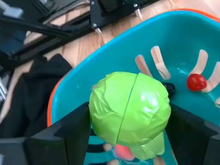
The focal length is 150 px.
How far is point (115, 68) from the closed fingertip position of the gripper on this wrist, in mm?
117

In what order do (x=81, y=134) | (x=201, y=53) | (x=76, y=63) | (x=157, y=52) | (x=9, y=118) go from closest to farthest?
(x=81, y=134)
(x=201, y=53)
(x=157, y=52)
(x=9, y=118)
(x=76, y=63)

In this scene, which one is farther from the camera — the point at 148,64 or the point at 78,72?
the point at 148,64

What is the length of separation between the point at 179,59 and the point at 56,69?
0.794 ft

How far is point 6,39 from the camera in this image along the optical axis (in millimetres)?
496

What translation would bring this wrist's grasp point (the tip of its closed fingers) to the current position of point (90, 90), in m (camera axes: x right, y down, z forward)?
(-0.044, -0.007, 0.120)

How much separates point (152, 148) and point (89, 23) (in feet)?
1.088

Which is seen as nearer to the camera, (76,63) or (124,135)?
(124,135)

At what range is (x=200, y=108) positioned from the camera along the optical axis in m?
0.199

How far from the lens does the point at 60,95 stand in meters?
0.201

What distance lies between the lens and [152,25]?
0.187 meters

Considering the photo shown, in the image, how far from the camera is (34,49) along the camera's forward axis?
462 millimetres

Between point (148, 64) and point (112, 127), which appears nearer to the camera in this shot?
point (112, 127)

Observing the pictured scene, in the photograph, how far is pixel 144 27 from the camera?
0.186 m

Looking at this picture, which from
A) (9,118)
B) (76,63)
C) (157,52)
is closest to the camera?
(157,52)

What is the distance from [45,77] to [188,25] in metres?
0.282

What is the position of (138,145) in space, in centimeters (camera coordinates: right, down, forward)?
(1.8, 3.8, 9.0)

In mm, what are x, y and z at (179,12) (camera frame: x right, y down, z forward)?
(85, -85, 177)

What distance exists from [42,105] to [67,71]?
0.084m

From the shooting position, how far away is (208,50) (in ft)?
0.591

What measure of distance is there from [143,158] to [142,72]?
127 millimetres

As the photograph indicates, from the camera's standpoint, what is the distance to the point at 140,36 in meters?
0.194

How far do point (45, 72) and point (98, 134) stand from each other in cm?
26.7

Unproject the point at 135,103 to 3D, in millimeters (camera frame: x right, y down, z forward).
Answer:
(14, 11, 81)

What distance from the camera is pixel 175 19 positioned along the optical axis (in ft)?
0.599

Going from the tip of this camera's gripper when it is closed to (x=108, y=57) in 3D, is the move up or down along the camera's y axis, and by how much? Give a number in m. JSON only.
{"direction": "up", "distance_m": 0.052}

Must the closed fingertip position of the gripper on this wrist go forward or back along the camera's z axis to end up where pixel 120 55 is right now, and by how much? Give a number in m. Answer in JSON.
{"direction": "forward", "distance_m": 0.097}
